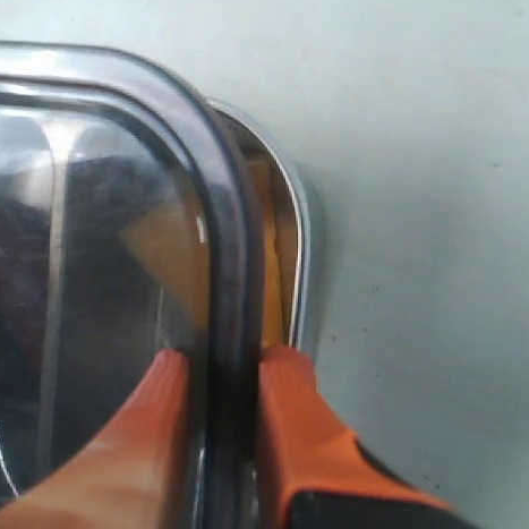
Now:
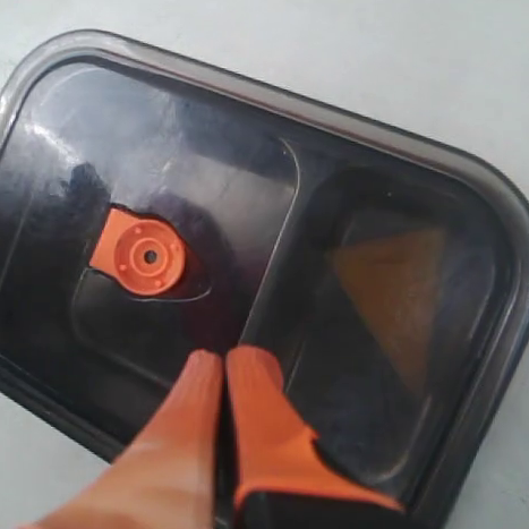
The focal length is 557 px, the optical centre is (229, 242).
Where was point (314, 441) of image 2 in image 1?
on the gripper
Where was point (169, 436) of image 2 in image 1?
on the gripper
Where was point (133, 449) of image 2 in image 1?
on the gripper
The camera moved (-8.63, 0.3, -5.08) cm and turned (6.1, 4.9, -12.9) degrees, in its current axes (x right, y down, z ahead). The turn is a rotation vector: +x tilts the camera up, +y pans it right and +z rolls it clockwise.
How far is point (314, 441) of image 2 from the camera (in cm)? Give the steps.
Same point in image 1: it moves with the camera, so can't triangulate
Depth by eye ≈ 8.2 cm
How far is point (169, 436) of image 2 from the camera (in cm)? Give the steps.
Same point in image 1: it moves with the camera, so can't triangulate
Depth by eye ≈ 8.2 cm
